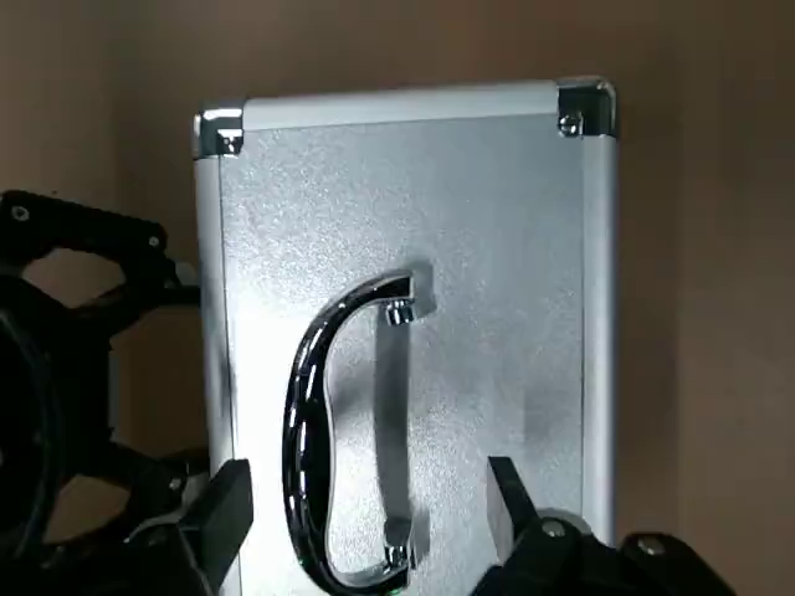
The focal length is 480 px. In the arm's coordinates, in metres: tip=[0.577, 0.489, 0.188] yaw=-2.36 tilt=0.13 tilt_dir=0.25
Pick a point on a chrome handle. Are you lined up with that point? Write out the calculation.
Chrome handle: pixel (307, 435)
Going straight down, the gripper lands at: (384, 440)
Gap right in the image ≈ -0.020 m
Gap up in the image ≈ 0.013 m
Image right, in the arm's axes = (cos(yaw), sin(yaw)) = (cos(-2.36), sin(-2.36)) = (-0.710, -0.704)
Image up, in the arm's axes = (-sin(yaw), cos(yaw)) = (0.704, -0.710)
Move = gap right · image right + gap up · image up = -0.020 · (-0.710, -0.704) + 0.013 · (0.704, -0.710) = (0.023, 0.005) m
New position = tip + move = (0.577, 0.489) + (0.023, 0.005) = (0.600, 0.494) m
Length of the move = √(0.023² + 0.005²) = 0.024 m
Lined up (within 0.02 m)? 0.024 ≥ 0.02, so no
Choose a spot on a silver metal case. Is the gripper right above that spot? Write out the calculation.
Silver metal case: pixel (478, 189)
Going straight down, the gripper lands at: (384, 440)
Gap right in the image ≈ 0.035 m
Gap up in the image ≈ 0.093 m
Image right, in the arm's axes = (cos(yaw), sin(yaw)) = (cos(-2.36), sin(-2.36)) = (-0.710, -0.704)
Image up, in the arm's axes = (-sin(yaw), cos(yaw)) = (0.704, -0.710)
Move = gap right · image right + gap up · image up = 0.035 · (-0.710, -0.704) + 0.093 · (0.704, -0.710) = (0.041, -0.091) m
New position = tip + move = (0.577, 0.489) + (0.041, -0.091) = (0.618, 0.398) m
Length of the move = √(0.041² + (-0.091)²) = 0.100 m
Lined up (within 0.02 m)? 0.100 ≥ 0.02, so no
